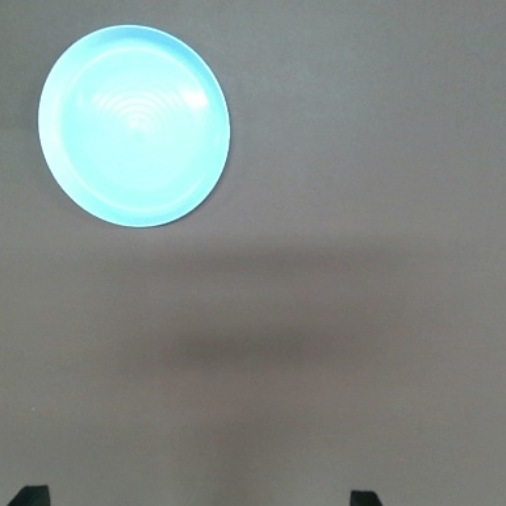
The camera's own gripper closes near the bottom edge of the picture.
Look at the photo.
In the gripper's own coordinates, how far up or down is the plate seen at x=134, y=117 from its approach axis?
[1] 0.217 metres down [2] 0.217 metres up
[2]
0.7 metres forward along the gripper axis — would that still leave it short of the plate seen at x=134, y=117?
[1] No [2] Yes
[1]
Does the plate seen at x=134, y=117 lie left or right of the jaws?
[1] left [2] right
[1]
